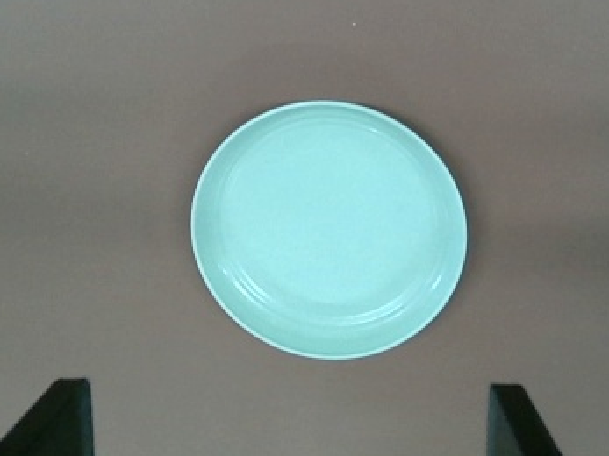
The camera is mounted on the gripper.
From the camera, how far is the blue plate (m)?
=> 0.50
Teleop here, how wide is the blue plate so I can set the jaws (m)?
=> 0.20
